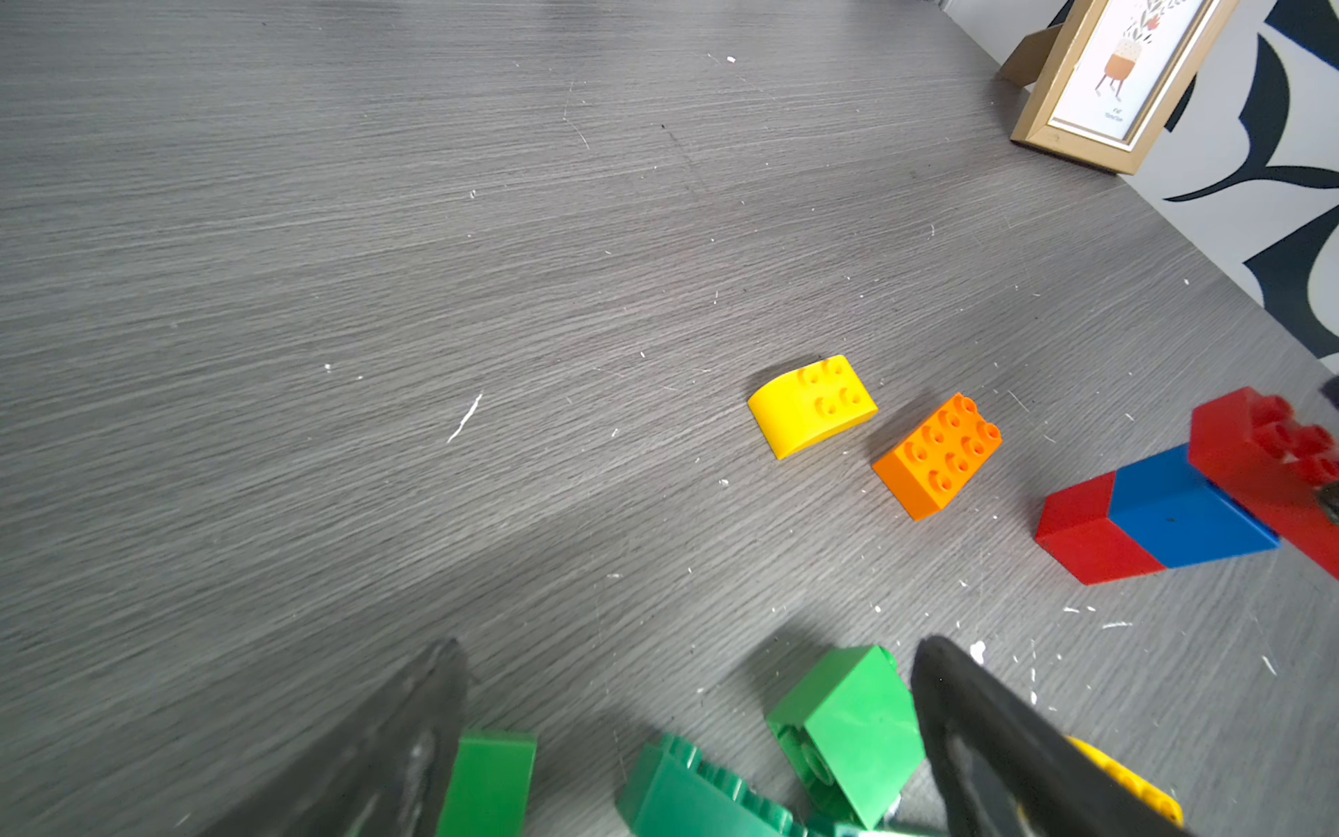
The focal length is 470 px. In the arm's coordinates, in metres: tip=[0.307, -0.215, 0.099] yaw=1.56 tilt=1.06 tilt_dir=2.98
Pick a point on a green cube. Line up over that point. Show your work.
Green cube: at (495, 759)
Spot straight below the gripper: (618, 691)
Error right in the picture: about -0.036 m
Error up in the picture: about -0.016 m
Picture right, in the arm's axes = (cos(yaw), sin(yaw)) = (cos(1.56), sin(1.56)) = (0.011, 1.000)
Picture up, in the arm's axes = (-sin(yaw), cos(yaw)) = (-1.000, 0.011)
Move = error right * picture right + error up * picture up = -0.036 * (0.011, 1.000) + (-0.016) * (-1.000, 0.011) = (0.016, -0.036) m
New position = tip + move = (0.307, -0.215) + (0.016, -0.036) = (0.323, -0.251) m
Distance to move = sqrt(0.016^2 + (-0.036)^2) = 0.039 m
Already lined up (within 0.02 m)? 0.039 >= 0.02, so no
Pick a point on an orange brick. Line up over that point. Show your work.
Orange brick: at (927, 469)
Spot straight below the gripper: (618, 691)
Error right in the picture: about 0.135 m
Error up in the picture: about 0.084 m
Picture right, in the arm's axes = (cos(yaw), sin(yaw)) = (cos(1.56), sin(1.56)) = (0.011, 1.000)
Picture up, in the arm's axes = (-sin(yaw), cos(yaw)) = (-1.000, 0.011)
Move = error right * picture right + error up * picture up = 0.135 * (0.011, 1.000) + 0.084 * (-1.000, 0.011) = (-0.083, 0.136) m
New position = tip + move = (0.307, -0.215) + (-0.083, 0.136) = (0.224, -0.079) m
Distance to move = sqrt((-0.083)^2 + 0.136^2) = 0.159 m
Already lined up (within 0.02 m)? 0.159 >= 0.02, so no
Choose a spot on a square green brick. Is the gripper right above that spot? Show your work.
Square green brick: at (844, 725)
Spot straight below the gripper: (618, 691)
Error right in the picture: about 0.068 m
Error up in the picture: about -0.009 m
Picture right, in the arm's axes = (cos(yaw), sin(yaw)) = (cos(1.56), sin(1.56)) = (0.011, 1.000)
Picture up, in the arm's axes = (-sin(yaw), cos(yaw)) = (-1.000, 0.011)
Move = error right * picture right + error up * picture up = 0.068 * (0.011, 1.000) + (-0.009) * (-1.000, 0.011) = (0.010, 0.068) m
New position = tip + move = (0.307, -0.215) + (0.010, 0.068) = (0.317, -0.147) m
Distance to move = sqrt(0.010^2 + 0.068^2) = 0.069 m
Lined up (within 0.02 m)? 0.069 >= 0.02, so no
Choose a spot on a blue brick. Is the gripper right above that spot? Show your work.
Blue brick: at (1169, 507)
Spot straight below the gripper: (618, 691)
Error right in the picture: about 0.216 m
Error up in the picture: about 0.061 m
Picture right, in the arm's axes = (cos(yaw), sin(yaw)) = (cos(1.56), sin(1.56)) = (0.011, 1.000)
Picture up, in the arm's axes = (-sin(yaw), cos(yaw)) = (-1.000, 0.011)
Move = error right * picture right + error up * picture up = 0.216 * (0.011, 1.000) + 0.061 * (-1.000, 0.011) = (-0.059, 0.217) m
New position = tip + move = (0.307, -0.215) + (-0.059, 0.217) = (0.248, 0.002) m
Distance to move = sqrt((-0.059)^2 + 0.217^2) = 0.225 m
Lined up (within 0.02 m)? 0.225 >= 0.02, so no
